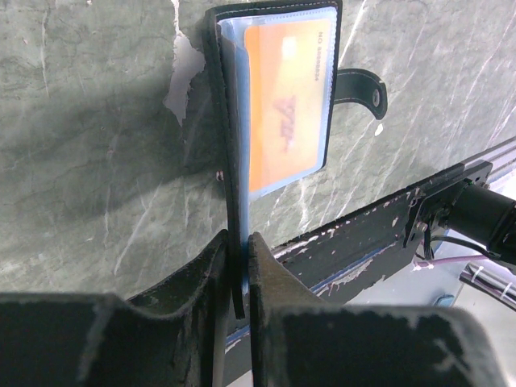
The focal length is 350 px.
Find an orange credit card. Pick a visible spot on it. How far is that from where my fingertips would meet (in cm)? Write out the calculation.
Where the fingertips would meet: pixel (240, 236), depth ≈ 14.9 cm
Orange credit card: pixel (287, 46), depth ≈ 16.7 cm
Forward = object depth − fingertip depth = 16.7 − 14.9 = 1.8 cm
Right of the fingertips ≈ 2.2 cm
Down from the fingertips ≈ -8.9 cm
Straight-line distance = √(forward² + right² + down²) = √(1.8² + 2.2² + (-8.9)²) = 9.3 cm
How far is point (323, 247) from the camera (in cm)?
29.9
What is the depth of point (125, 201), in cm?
16.2
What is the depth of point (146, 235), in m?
0.178
